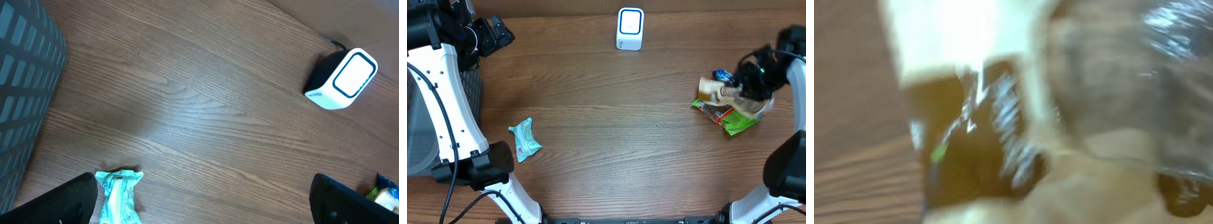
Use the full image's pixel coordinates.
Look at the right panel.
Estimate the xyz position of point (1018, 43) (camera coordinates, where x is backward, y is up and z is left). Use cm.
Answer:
(-22.4, 3.5, -0.2)

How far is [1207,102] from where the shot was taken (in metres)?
0.206

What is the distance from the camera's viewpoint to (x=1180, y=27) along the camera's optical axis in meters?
0.200

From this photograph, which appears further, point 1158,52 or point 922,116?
point 922,116

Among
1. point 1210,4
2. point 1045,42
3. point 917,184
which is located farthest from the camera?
point 917,184

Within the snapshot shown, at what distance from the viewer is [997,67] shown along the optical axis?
0.231 meters

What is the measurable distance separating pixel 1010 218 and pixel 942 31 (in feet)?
0.384

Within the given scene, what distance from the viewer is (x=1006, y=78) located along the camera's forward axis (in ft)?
0.759

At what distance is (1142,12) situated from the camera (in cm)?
20.3

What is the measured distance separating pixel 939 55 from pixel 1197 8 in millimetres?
130

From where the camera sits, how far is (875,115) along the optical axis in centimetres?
26.4

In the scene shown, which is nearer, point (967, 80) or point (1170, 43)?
point (1170, 43)

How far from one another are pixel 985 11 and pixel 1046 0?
33 millimetres

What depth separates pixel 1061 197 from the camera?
242mm

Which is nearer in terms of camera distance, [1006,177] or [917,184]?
[1006,177]

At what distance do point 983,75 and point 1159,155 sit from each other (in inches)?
4.00

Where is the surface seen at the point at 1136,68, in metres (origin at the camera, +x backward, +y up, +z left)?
(-0.211, 0.021, -0.059)

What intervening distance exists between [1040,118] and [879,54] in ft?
0.339

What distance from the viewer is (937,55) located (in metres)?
0.240

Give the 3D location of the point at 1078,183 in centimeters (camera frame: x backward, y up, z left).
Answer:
(-23.7, -4.0, -3.5)

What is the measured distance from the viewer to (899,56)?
24.7 cm

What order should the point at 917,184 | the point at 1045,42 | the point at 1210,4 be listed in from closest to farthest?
the point at 1210,4 → the point at 1045,42 → the point at 917,184

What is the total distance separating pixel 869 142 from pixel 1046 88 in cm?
12.5
